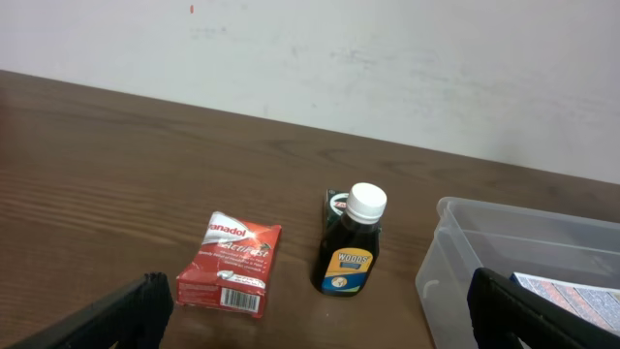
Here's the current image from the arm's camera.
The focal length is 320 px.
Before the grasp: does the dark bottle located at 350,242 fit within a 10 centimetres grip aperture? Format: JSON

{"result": true}

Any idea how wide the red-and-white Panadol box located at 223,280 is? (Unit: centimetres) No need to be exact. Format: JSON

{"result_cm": 6}

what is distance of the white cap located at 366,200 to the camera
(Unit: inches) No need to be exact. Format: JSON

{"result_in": 10}

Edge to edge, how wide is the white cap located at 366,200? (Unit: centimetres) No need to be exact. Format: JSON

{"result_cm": 3}

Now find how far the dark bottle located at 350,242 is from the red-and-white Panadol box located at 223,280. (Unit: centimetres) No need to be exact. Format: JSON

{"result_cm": 11}

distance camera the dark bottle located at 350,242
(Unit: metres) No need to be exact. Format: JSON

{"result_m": 0.26}

